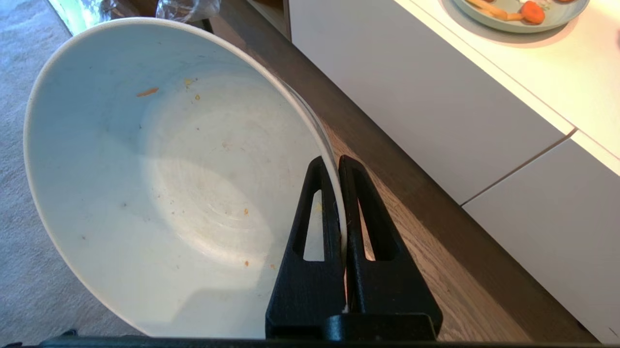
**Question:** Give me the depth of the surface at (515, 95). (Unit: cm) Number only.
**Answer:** 39.1

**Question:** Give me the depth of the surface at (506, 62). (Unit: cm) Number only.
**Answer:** 40.9

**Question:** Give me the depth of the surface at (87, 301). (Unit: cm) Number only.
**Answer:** 67.1

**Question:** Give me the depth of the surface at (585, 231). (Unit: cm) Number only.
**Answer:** 42.7

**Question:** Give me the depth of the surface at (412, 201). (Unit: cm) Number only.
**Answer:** 76.1

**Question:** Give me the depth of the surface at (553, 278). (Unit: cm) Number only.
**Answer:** 53.9

